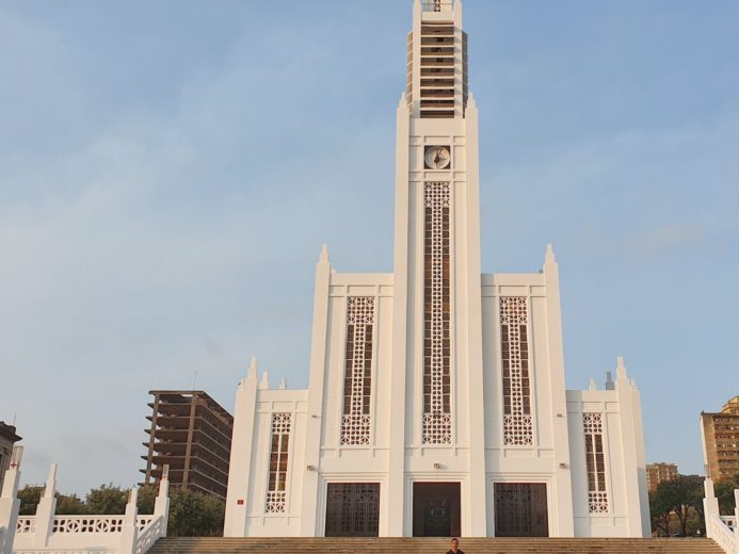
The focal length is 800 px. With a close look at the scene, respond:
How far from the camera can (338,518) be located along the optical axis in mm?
31965

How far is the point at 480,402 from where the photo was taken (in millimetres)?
31589

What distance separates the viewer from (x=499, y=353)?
32.7 meters

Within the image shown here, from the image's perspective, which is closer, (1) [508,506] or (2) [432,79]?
(1) [508,506]

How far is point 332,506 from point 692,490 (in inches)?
1834

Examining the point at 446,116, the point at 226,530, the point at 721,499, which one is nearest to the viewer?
the point at 226,530

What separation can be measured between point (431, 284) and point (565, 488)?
390 inches

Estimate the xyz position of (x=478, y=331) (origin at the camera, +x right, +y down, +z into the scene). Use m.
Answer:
(4.50, 2.26, 32.56)

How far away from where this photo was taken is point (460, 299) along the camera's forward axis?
110 feet

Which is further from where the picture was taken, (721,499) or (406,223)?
(721,499)

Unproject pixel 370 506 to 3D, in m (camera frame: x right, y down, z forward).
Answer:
(0.09, 9.08, 31.96)

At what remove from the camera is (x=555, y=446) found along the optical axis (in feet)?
102

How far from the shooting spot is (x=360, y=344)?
33.4 meters

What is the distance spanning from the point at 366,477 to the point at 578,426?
868 centimetres

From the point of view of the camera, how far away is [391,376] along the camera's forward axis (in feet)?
106

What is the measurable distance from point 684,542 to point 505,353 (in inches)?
428

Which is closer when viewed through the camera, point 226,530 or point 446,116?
point 226,530

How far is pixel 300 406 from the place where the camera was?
3256cm

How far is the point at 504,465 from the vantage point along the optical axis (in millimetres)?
31100

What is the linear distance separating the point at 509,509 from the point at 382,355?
8043 millimetres

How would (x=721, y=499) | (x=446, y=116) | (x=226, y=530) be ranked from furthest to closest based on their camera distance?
(x=721, y=499) > (x=446, y=116) > (x=226, y=530)

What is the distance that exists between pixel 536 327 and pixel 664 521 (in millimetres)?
48664

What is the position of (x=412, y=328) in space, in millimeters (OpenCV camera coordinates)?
(1808, 2151, 33172)
